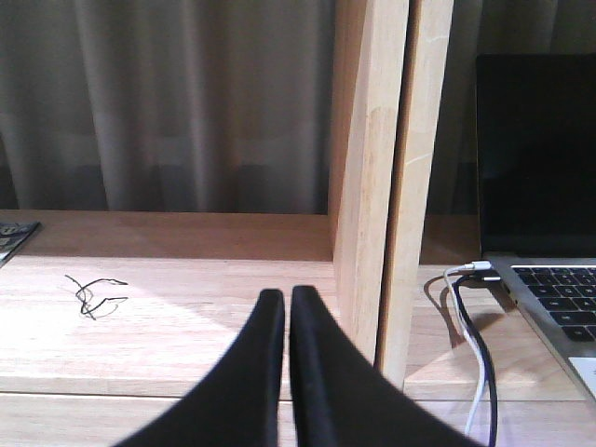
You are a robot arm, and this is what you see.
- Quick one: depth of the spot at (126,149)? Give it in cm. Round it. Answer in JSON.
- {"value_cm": 65}
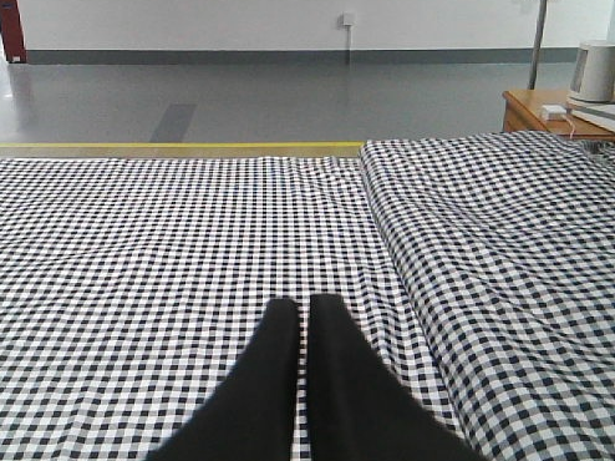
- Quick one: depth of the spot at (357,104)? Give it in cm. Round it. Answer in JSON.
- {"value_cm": 352}
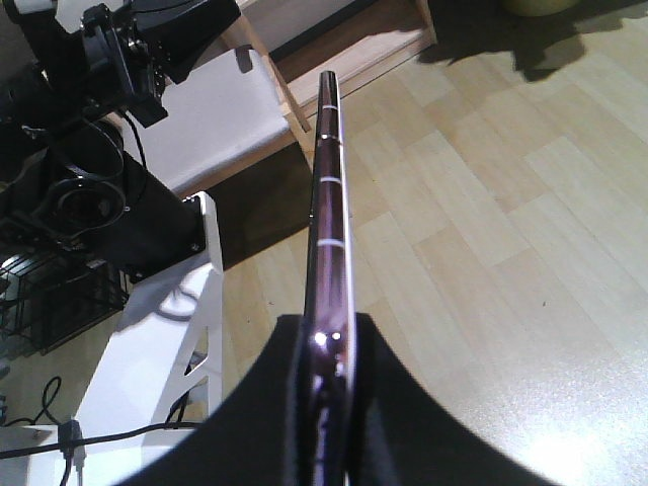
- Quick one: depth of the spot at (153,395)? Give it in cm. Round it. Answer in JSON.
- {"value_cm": 47}
